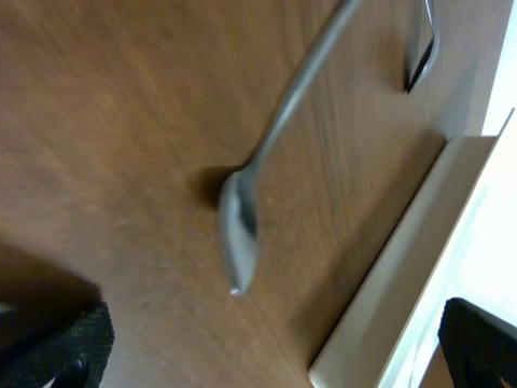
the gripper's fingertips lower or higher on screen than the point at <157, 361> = higher
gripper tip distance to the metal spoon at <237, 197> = 41 mm
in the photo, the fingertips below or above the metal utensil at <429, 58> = below
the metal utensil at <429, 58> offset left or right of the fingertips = right by 86 mm
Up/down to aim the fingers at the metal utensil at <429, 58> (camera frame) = up
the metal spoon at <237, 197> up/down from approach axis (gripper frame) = up by 20 mm
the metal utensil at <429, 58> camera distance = 196 mm
